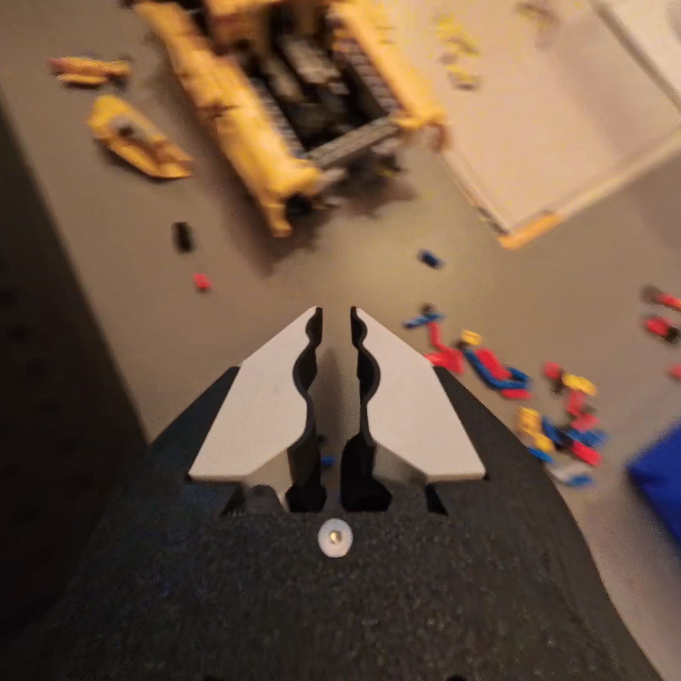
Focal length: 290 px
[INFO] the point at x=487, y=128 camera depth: 21.2 cm
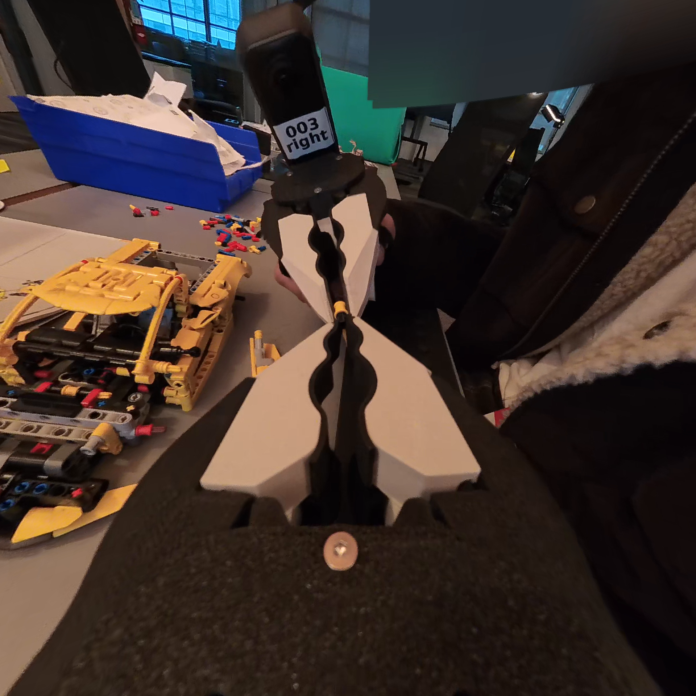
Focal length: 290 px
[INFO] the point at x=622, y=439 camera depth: 17.4 cm
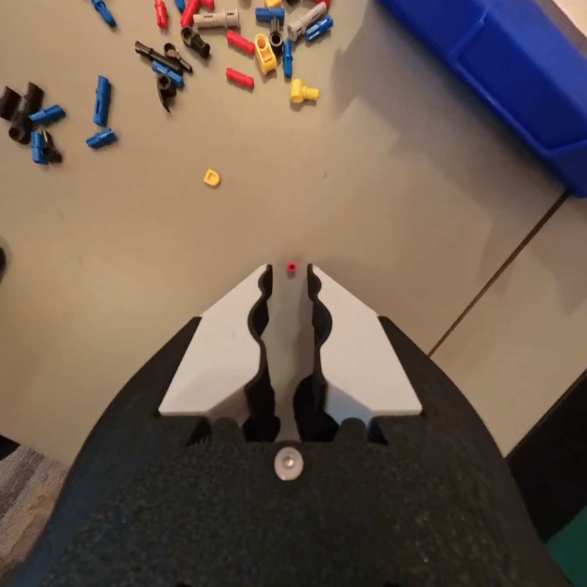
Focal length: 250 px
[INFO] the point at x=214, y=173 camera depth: 14.7 cm
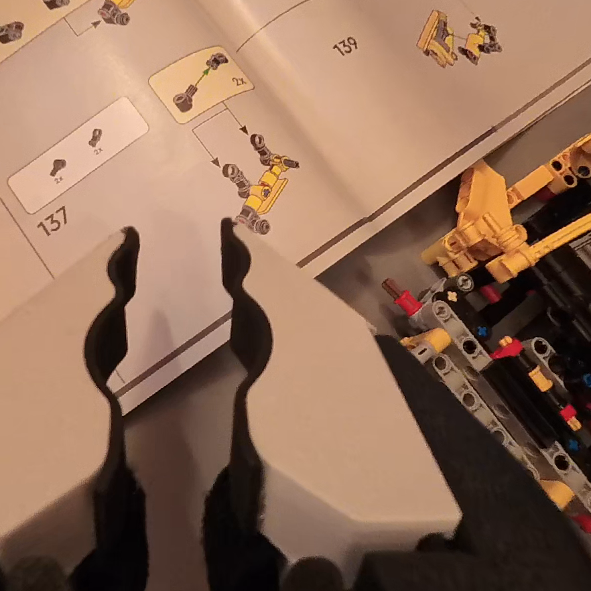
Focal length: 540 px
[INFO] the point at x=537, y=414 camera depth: 20.6 cm
